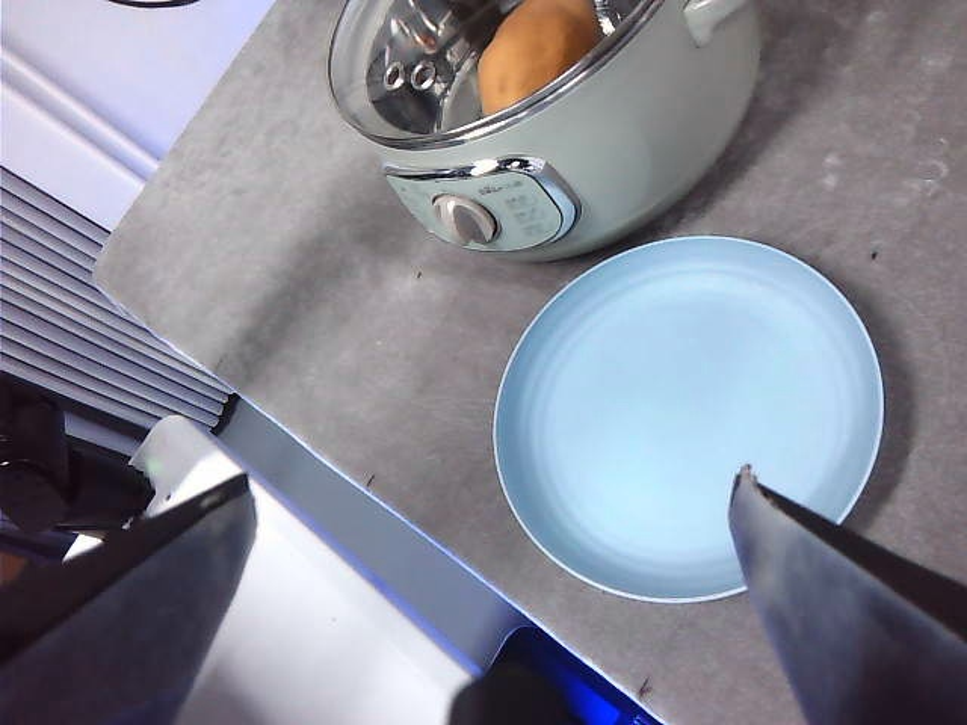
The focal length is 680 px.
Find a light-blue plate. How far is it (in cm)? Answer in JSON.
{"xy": [697, 358], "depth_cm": 37.6}
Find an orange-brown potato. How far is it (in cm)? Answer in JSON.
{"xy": [546, 37], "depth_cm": 40.1}
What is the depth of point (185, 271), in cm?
69.1
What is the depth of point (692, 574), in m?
0.327
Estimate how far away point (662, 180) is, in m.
0.385
